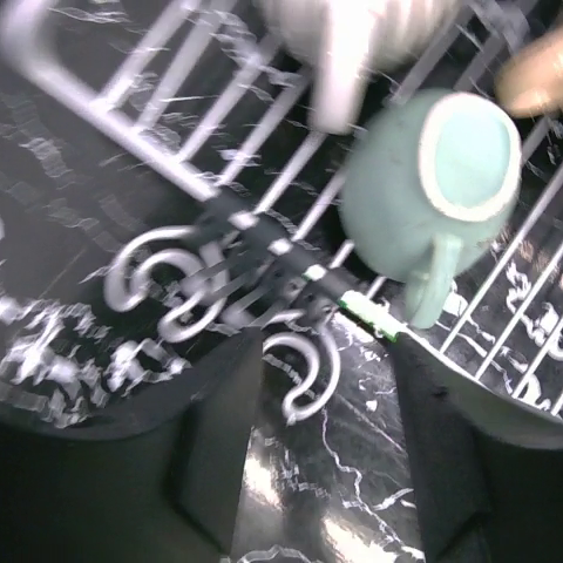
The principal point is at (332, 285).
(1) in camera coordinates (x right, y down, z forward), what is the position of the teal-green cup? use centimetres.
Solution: (4.0, -4.5, 18.0)
